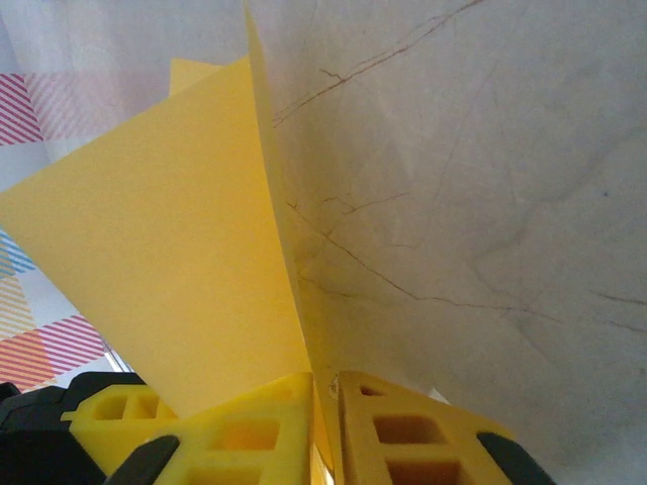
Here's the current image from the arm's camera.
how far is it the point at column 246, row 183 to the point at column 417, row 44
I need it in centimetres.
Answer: 5.4
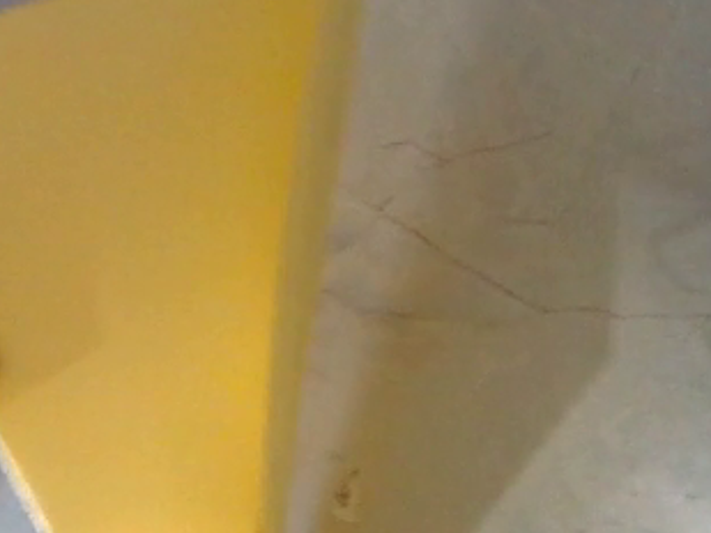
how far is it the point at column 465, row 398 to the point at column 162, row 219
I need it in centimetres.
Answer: 5.3
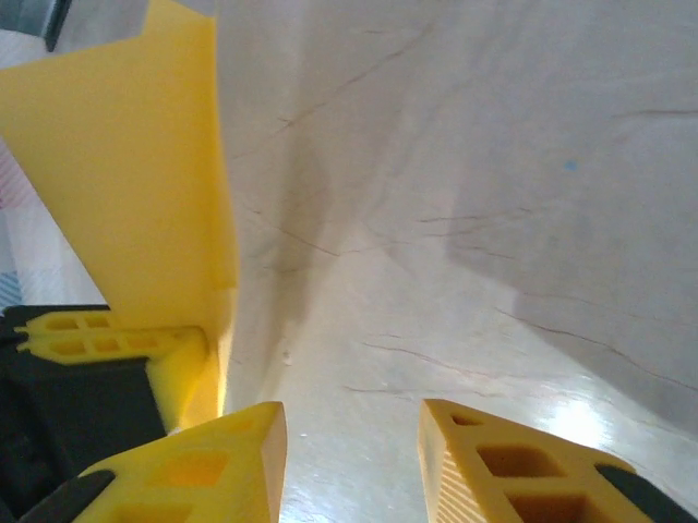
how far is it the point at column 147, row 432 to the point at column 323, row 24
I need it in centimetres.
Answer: 15.2
